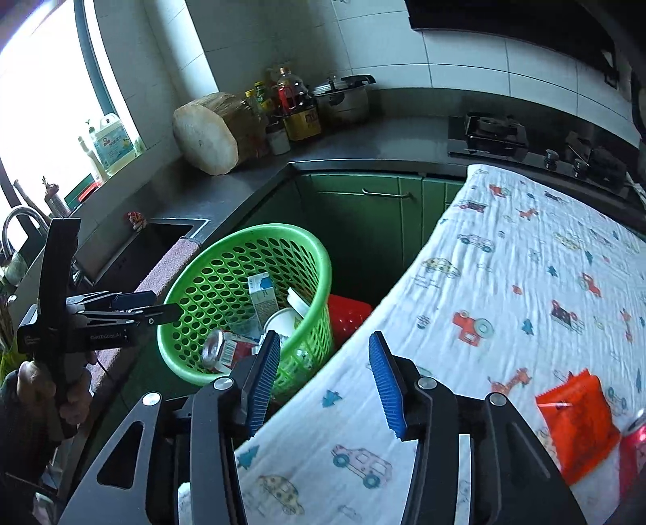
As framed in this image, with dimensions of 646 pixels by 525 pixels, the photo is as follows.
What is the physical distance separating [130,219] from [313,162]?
25.28 inches

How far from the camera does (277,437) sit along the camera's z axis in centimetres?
18.7

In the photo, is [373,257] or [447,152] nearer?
[447,152]

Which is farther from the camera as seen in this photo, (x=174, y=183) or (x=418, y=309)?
(x=174, y=183)

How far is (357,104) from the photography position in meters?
0.751

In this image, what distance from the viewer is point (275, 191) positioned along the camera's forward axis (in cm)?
65.9

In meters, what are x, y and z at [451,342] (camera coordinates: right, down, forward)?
(0.122, 0.064, 0.207)

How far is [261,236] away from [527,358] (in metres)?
0.409

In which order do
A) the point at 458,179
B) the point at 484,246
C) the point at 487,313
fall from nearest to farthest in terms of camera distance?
the point at 487,313 → the point at 484,246 → the point at 458,179

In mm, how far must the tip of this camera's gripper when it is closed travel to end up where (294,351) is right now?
119

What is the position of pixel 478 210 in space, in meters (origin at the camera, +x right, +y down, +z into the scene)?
(0.242, -0.100, 0.320)

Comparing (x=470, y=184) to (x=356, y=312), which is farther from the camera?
(x=356, y=312)

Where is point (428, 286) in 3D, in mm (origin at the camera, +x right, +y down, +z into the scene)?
(118, 12, 257)

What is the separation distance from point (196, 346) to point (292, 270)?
0.212m

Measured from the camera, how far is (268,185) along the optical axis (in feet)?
2.037

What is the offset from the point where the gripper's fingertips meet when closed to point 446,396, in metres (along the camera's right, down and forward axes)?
(0.040, 0.003, -0.062)

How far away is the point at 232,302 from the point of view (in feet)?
1.507

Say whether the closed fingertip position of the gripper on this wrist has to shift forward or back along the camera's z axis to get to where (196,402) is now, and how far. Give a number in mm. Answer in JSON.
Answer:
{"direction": "back", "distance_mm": 64}

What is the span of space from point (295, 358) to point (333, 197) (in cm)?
54.4

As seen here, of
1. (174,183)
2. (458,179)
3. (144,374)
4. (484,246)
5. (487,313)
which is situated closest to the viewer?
(487,313)

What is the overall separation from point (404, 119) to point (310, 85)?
1.564 feet

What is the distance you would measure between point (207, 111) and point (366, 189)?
523mm

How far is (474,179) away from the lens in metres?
0.374

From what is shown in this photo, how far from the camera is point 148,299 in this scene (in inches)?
9.66

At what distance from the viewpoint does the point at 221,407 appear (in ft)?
0.216

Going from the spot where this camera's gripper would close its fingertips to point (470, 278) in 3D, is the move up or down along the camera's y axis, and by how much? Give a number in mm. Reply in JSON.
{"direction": "up", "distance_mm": 33}

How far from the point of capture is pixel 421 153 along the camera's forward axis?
53.8cm
